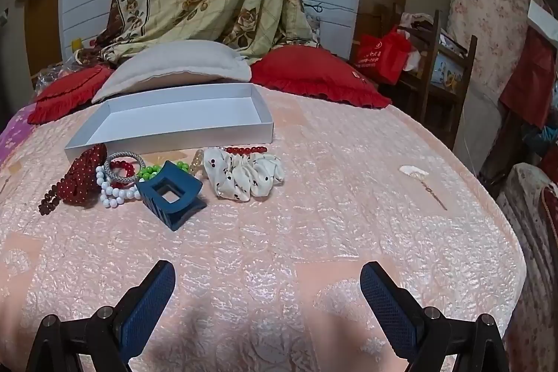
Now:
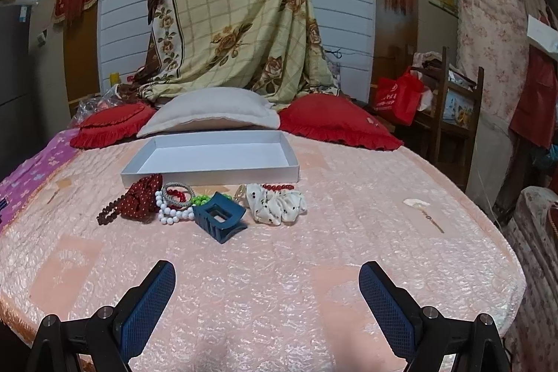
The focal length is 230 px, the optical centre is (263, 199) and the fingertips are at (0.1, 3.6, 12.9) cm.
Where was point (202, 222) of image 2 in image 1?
[149, 203]
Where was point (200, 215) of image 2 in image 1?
[144, 195]
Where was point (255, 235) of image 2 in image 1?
[217, 217]
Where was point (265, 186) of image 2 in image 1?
[230, 149]
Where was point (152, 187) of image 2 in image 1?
[92, 161]
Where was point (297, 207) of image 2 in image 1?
[271, 178]
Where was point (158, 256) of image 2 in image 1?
[99, 253]
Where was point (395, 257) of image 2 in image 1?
[397, 242]
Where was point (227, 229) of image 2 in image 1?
[178, 212]
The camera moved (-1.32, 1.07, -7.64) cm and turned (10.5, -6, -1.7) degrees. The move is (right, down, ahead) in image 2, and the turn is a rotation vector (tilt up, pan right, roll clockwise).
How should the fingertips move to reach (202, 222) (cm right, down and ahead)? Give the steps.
Same point in image 1: (149, 203)
Lens distortion: too large to triangulate
Estimated depth: about 29.8 cm
Right of the camera: about -8.2 cm
Down from the camera: about 3.1 cm
From the fingertips = (right, down, depth) - fingertips = (-8.2, 3.1, 29.8) - (0.1, 3.6, 12.9) = (-8.3, -0.5, 16.9) cm
Is that point where the fingertips would close? no
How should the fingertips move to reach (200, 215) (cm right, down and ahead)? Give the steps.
Same point in image 1: (144, 195)
Lens distortion: too large to triangulate
Estimated depth: about 29.3 cm
Right of the camera: about -8.3 cm
Down from the camera: about 2.1 cm
From the fingertips = (right, down, depth) - fingertips = (-8.3, 2.1, 29.3) - (0.1, 3.6, 12.9) = (-8.4, -1.5, 16.4) cm
Is that point where the fingertips would close? no
